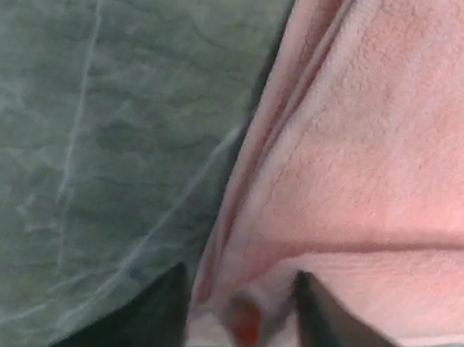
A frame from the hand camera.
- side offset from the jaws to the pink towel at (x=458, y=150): Right by 0.08 m.
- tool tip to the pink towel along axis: 0.06 m.
